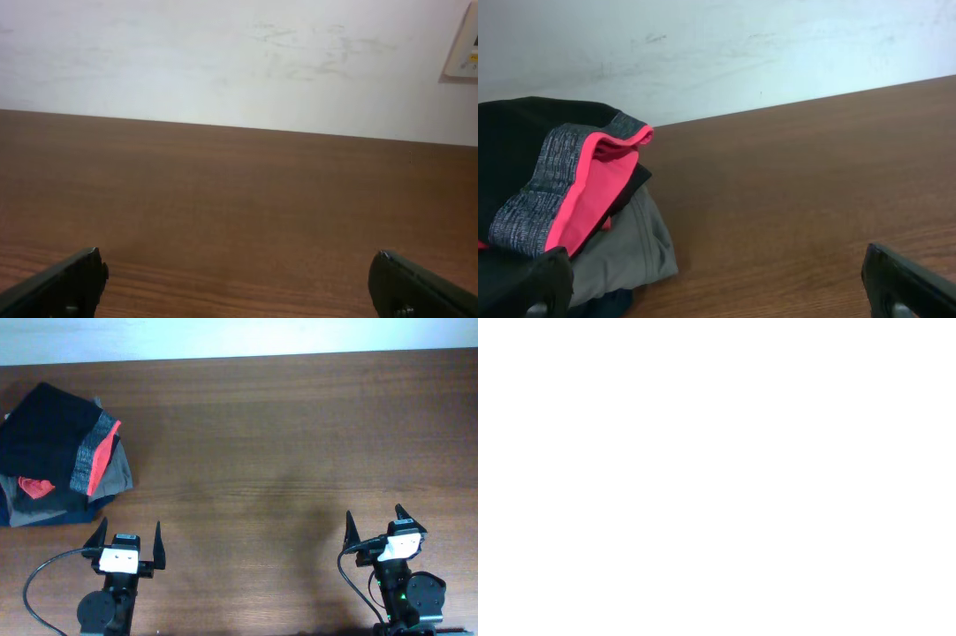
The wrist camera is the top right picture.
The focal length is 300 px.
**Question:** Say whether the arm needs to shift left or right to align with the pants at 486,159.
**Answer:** Left

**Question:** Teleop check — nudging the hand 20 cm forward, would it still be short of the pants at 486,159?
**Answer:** No

